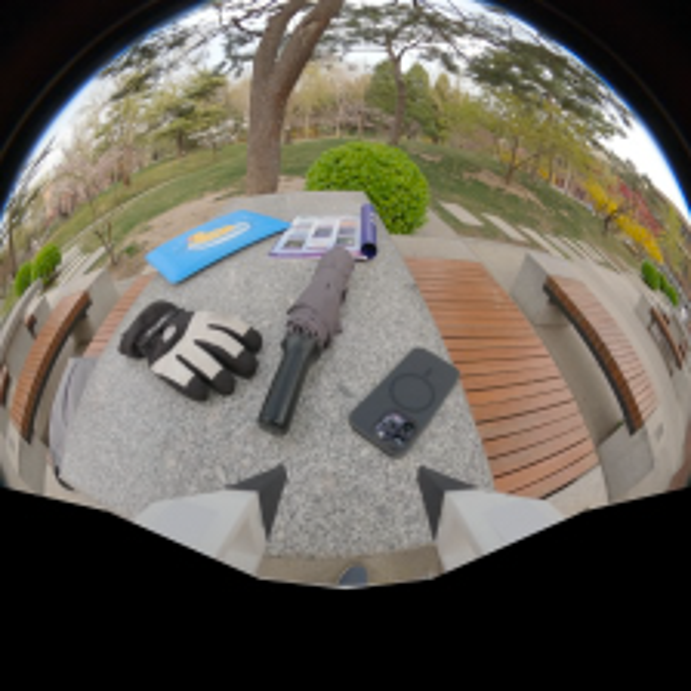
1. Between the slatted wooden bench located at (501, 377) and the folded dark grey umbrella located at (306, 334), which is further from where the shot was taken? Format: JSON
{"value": "slatted wooden bench"}
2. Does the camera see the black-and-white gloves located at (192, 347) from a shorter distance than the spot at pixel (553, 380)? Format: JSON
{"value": true}
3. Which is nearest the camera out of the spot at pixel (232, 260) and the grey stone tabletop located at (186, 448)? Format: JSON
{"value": "grey stone tabletop located at (186, 448)"}
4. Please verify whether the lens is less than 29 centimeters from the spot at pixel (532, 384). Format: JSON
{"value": false}
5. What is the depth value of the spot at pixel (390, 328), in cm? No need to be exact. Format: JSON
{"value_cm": 39}
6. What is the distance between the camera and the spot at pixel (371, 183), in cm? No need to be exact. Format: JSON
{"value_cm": 159}
